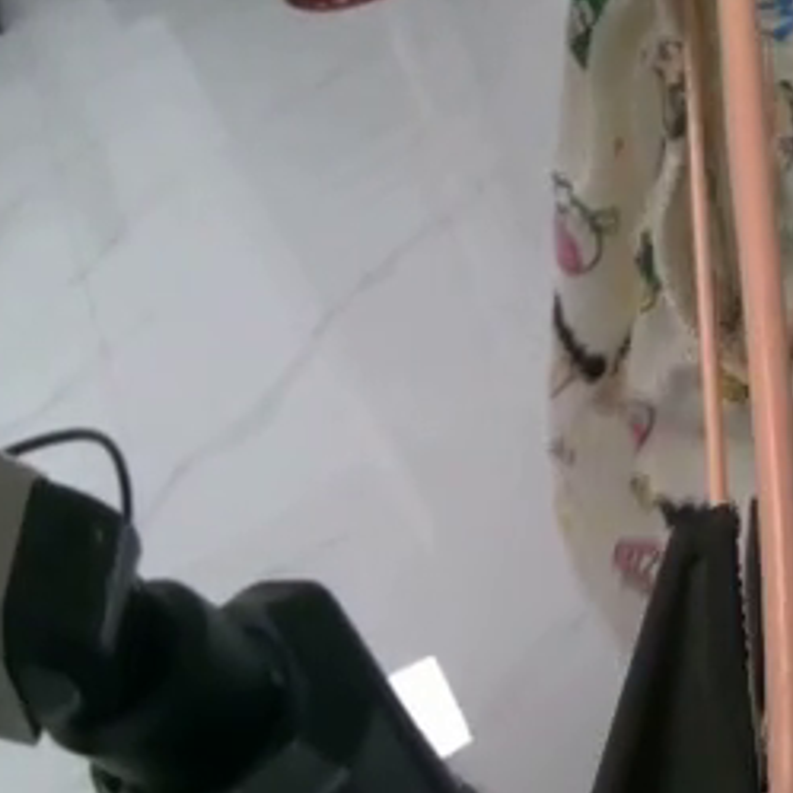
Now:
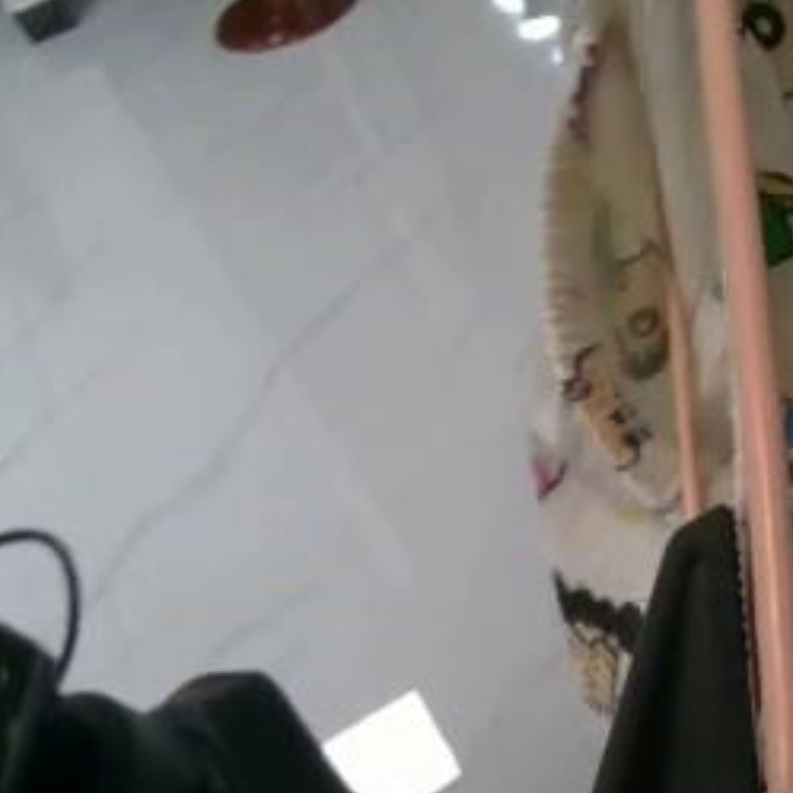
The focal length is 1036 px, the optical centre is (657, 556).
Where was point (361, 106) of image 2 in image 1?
[422, 71]
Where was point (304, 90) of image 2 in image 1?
[366, 52]
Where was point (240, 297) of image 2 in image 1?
[292, 251]
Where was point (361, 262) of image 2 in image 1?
[413, 224]
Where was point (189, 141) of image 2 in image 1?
[251, 95]
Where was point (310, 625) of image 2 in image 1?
[342, 572]
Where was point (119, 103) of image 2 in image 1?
[184, 54]
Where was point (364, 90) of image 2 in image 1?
[426, 55]
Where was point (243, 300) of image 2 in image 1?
[295, 254]
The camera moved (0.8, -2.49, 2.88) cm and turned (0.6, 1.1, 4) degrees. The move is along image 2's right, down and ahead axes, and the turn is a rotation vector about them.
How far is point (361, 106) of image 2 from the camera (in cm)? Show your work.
In image 1: (422, 71)
Lens distortion: small
With the camera's turn undone = (422, 71) rotated by (-0.6, -1.1, -4) degrees = (369, 100)
Shift in x = 369 - 361 = 8 px, too small to triangulate
Depth by eye: about 211.8 cm
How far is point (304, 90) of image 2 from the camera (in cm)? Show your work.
In image 1: (366, 52)
Lens distortion: small
With the camera's turn undone = (366, 52) rotated by (-0.6, -1.1, -4) degrees = (312, 85)
Shift in x = 312 - 304 = 8 px, too small to triangulate
Depth by eye: about 220.9 cm
